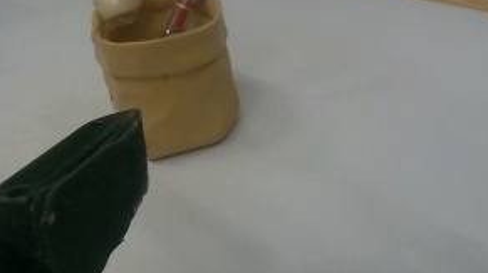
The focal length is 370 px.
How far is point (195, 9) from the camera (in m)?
0.214
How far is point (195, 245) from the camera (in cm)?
16.9
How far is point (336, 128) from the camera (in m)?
0.230
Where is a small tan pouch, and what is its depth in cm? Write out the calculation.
Location: (170, 72)
Endpoints: (106, 83), (227, 53)
Span in pixels = sqrt((227 - 106)^2 + (83 - 53)^2) = 125 px
Real span: about 6.2 cm
Depth = focal length * real span / span in pixels = 370 * 6.2 / 125 = 18.4 cm
